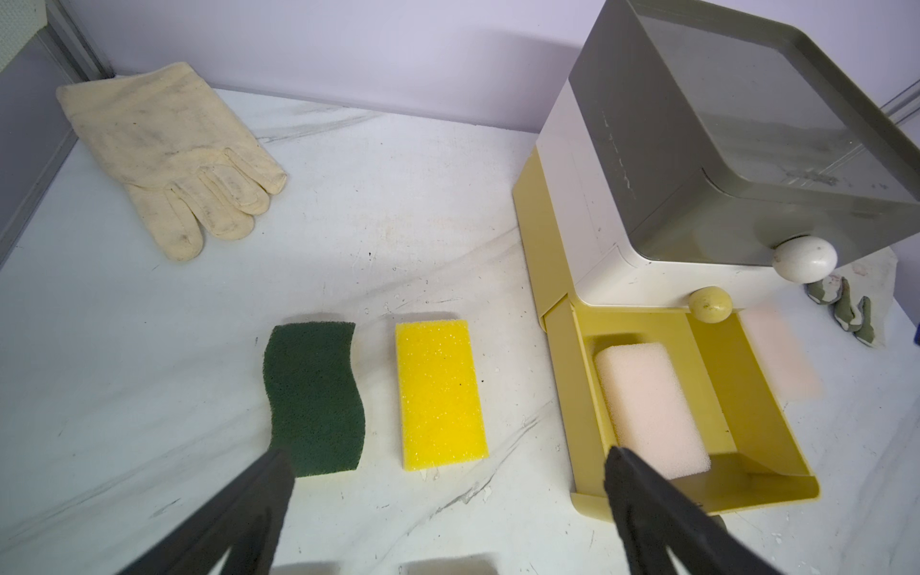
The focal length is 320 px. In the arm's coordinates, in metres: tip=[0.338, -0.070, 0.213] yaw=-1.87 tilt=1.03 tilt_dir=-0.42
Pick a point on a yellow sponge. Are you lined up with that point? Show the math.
Yellow sponge: at (439, 390)
Going straight down, the gripper lands at: (402, 483)
Error right in the picture ≈ 0.025 m
Error up in the picture ≈ 0.065 m
Picture right, in the arm's axes = (cos(yaw), sin(yaw)) = (cos(-1.87), sin(-1.87)) = (-0.295, -0.956)
Picture up, in the arm's axes = (-sin(yaw), cos(yaw)) = (0.956, -0.295)
Move = error right × picture right + error up × picture up = 0.025 × (-0.295, -0.956) + 0.065 × (0.956, -0.295) = (0.055, -0.043) m
Target = tip + move = (0.338, -0.070) + (0.055, -0.043) = (0.393, -0.113) m
Distance to move = √(0.055² + (-0.043)²) = 0.070 m
Lined up (within 0.02 m)? 0.070 ≥ 0.02, so no
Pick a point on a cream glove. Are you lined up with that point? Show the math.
Cream glove: at (164, 136)
Going straight down, the gripper lands at: (402, 483)
Error right in the picture ≈ -0.280 m
Error up in the picture ≈ 0.300 m
Picture right, in the arm's axes = (cos(yaw), sin(yaw)) = (cos(-1.87), sin(-1.87)) = (-0.295, -0.956)
Picture up, in the arm's axes = (-sin(yaw), cos(yaw)) = (0.956, -0.295)
Move = error right × picture right + error up × picture up = -0.280 × (-0.295, -0.956) + 0.300 × (0.956, -0.295) = (0.369, 0.179) m
Target = tip + move = (0.338, -0.070) + (0.369, 0.179) = (0.707, 0.109) m
Distance to move = √(0.369² + 0.179²) = 0.410 m
Lined up (within 0.02 m)? 0.410 ≥ 0.02, so no
